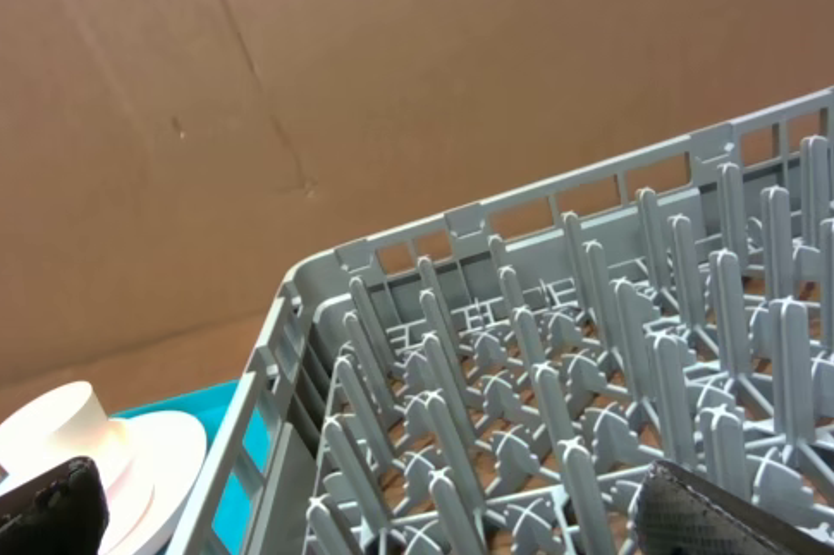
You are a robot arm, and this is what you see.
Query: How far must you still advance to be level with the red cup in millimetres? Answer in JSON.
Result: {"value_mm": null}
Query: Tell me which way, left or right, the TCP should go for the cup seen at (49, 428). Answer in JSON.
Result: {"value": "left"}
